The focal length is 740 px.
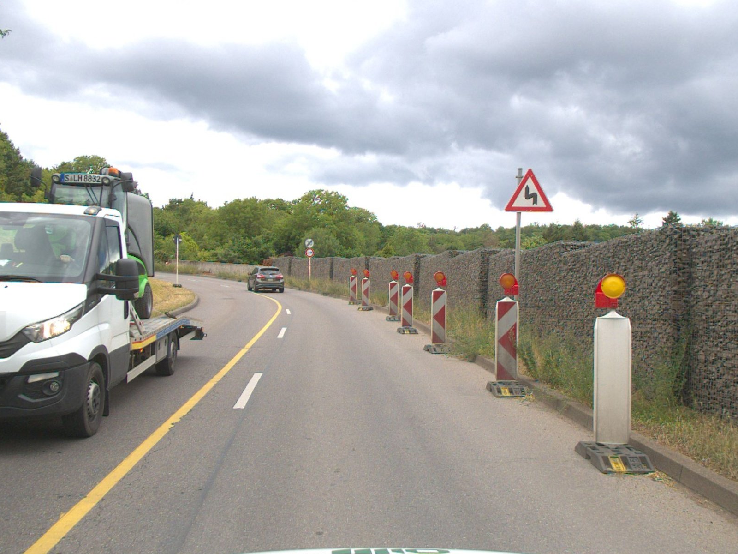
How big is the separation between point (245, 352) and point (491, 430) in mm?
7770

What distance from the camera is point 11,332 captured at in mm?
6660

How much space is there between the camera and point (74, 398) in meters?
6.80

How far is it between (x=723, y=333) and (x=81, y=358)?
20.9 feet

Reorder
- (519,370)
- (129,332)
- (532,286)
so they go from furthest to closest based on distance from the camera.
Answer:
1. (532,286)
2. (519,370)
3. (129,332)

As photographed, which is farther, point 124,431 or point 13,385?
point 124,431

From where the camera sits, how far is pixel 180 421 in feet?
25.6

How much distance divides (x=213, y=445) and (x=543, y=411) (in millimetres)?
3979

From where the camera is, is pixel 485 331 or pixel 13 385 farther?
pixel 485 331

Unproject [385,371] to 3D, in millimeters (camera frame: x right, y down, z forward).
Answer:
(261, 1441, 11877)

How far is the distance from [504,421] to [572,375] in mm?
1262

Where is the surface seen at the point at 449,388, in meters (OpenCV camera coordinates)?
(1.11, 1.47, 10.34)

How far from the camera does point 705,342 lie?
26.8 feet

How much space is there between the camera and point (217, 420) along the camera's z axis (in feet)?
25.7

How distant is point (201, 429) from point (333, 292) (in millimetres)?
32668

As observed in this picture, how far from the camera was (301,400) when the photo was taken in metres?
9.14

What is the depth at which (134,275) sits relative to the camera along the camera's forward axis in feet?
26.4

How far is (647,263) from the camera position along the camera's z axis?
9.18m

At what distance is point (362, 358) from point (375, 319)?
10904 mm

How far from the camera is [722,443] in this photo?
6.41 meters

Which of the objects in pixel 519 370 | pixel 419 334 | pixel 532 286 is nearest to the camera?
pixel 519 370

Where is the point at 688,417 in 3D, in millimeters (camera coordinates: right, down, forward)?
(3246, 1362, 7653)

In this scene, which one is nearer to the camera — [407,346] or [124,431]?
[124,431]
